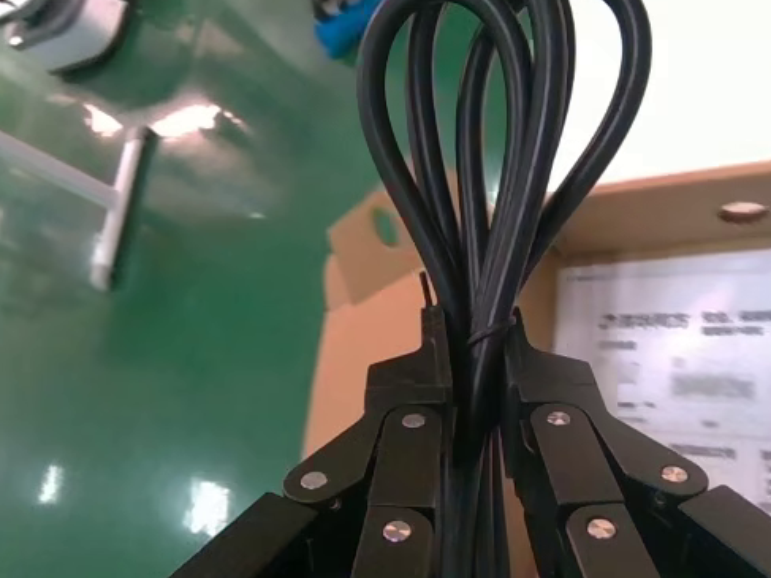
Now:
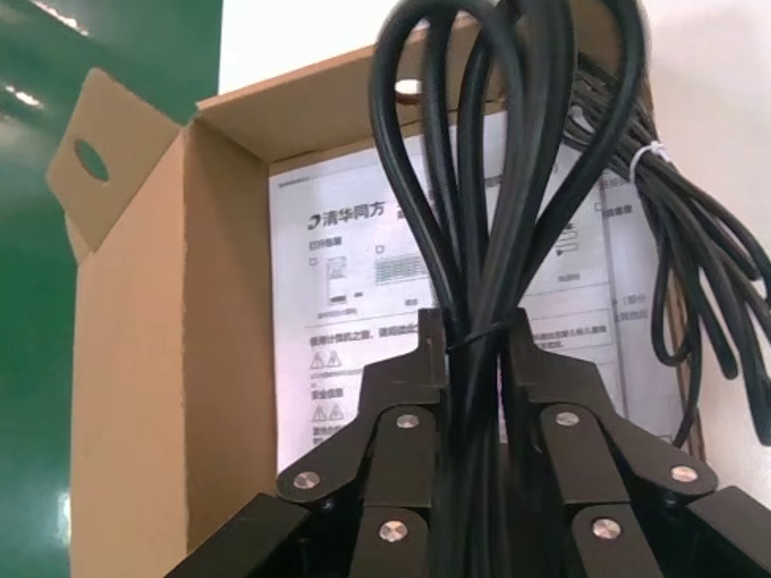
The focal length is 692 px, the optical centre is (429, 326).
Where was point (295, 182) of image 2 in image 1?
[589, 279]
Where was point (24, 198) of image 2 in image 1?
[224, 214]
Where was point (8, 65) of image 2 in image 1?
[234, 96]
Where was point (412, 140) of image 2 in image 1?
[730, 255]
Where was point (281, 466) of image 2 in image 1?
hidden
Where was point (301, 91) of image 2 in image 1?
[632, 199]
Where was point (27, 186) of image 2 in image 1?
[230, 203]
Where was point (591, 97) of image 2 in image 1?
out of view
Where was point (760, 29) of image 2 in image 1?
out of view
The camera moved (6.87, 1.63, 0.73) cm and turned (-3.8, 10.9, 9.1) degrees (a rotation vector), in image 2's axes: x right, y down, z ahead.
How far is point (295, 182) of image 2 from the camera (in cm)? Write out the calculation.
Match in image 1: (589, 279)
Lens distortion: small
Corrected for the turn = (589, 279) rotated by (3.8, -10.9, -9.1) degrees = (443, 220)
Shift in x = 443 − 295 = 148 px
Pixels from centre = 443 − 429 = 14 px
Depth = (focal length × move right − pixels from centre × move ahead) ÷ shift = (692 × 6.87 − 14 × 0.73) ÷ 148 = (4754.04 − 10.22) ÷ 148 = 4743.82 ÷ 148 = 32.1 cm
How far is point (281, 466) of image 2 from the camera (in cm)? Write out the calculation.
Match in image 1: hidden, so can't triangulate
Depth ≈ 29.5 cm
